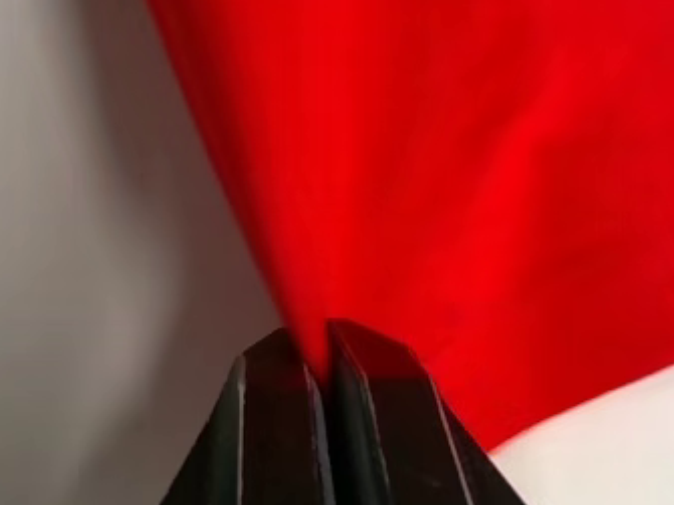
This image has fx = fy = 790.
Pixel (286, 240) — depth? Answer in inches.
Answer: Roughly 3.9 inches.
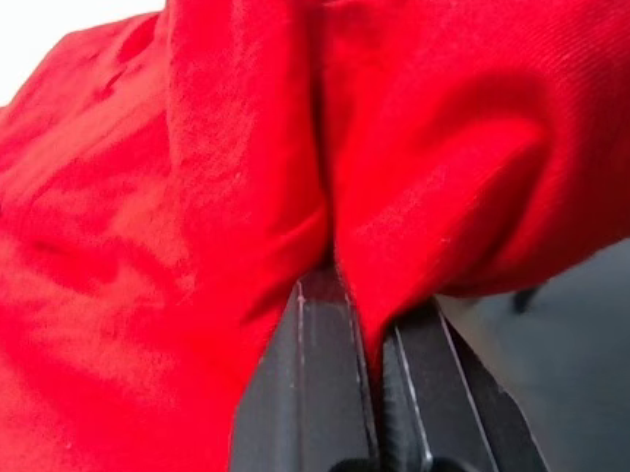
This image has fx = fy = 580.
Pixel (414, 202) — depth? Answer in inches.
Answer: Roughly 2.9 inches.
